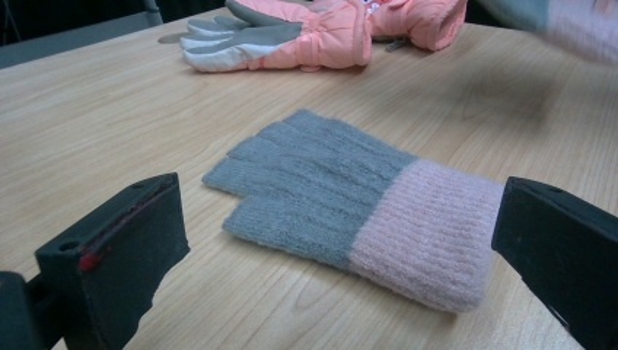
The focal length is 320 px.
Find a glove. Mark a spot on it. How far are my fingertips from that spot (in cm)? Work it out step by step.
Where the fingertips would meet: at (336, 196), depth ≈ 11.4 cm
Glove: at (363, 207), depth ≈ 15.4 cm
Ahead = object depth − fingertip depth = 15.4 − 11.4 = 4.0 cm
Right of the fingertips ≈ 1.7 cm
Down from the fingertips ≈ 0.8 cm
Distance = √(ahead² + right² + down²) = √(4.0² + 1.7² + 0.8²) = 4.4 cm
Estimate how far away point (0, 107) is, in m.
0.29
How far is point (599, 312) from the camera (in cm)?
6.1
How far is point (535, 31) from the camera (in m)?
0.20
